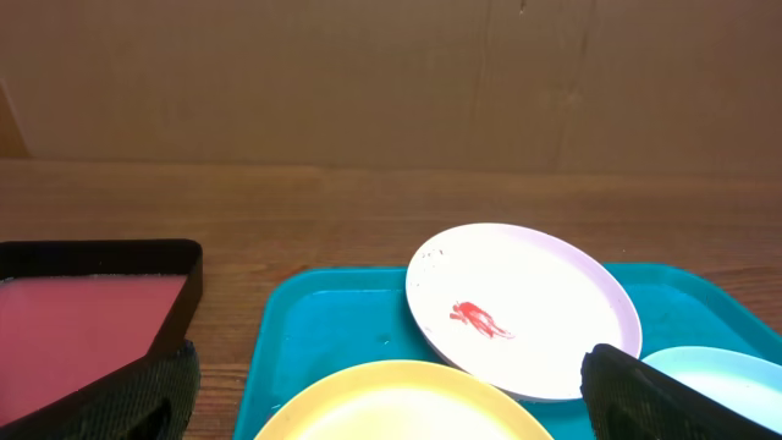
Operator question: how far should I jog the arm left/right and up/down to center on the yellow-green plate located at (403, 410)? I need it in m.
right 0.008 m, then down 0.150 m
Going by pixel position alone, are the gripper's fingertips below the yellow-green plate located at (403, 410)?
no
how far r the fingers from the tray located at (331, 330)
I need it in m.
0.232 m
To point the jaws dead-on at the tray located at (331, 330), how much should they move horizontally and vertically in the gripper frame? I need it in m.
left 0.048 m, then down 0.145 m
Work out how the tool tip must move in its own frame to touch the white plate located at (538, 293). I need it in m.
right 0.130 m, then down 0.141 m, then forward 0.218 m
